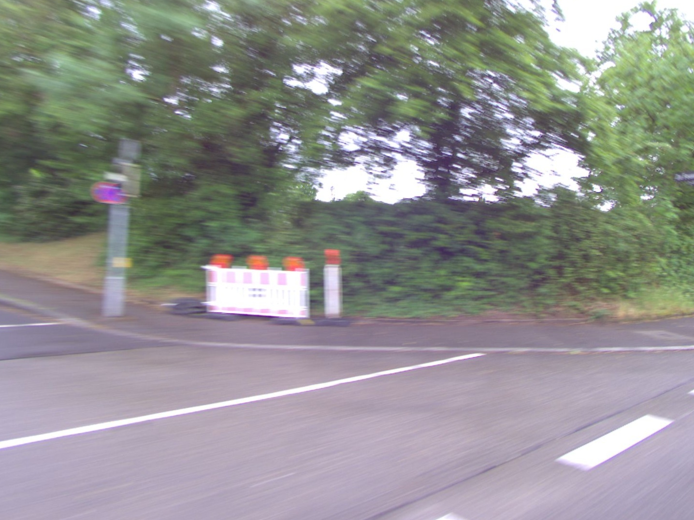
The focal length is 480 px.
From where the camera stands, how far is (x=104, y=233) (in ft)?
51.1

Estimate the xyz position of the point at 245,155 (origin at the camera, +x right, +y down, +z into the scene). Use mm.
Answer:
(-2375, -2373, 11426)

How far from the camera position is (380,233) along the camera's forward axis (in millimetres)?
10882

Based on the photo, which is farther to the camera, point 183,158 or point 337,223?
point 183,158

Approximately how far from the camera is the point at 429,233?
1024 centimetres

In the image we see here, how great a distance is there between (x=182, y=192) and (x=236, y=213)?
3.18 m

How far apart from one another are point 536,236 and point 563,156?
6.59 ft

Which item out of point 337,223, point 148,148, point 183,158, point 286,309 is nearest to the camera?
point 286,309

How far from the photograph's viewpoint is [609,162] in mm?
10196

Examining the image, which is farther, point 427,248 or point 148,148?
point 148,148

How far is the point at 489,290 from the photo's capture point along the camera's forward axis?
34.1ft

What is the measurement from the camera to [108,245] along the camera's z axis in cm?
1404

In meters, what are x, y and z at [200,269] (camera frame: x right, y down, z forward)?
(-3.78, 0.23, 12.70)

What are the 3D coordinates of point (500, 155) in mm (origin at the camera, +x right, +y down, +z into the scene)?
(3270, -2140, 9972)

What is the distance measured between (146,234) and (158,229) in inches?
28.2

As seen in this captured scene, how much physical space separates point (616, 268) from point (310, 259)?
25.0ft

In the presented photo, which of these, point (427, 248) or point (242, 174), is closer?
point (427, 248)

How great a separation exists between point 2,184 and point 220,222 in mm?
13855

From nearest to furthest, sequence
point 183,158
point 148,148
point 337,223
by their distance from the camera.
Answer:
point 337,223
point 183,158
point 148,148

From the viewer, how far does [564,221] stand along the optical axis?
33.5 ft

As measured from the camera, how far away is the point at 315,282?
10.8m

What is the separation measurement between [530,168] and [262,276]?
6331mm

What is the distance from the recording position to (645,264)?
11.1 meters
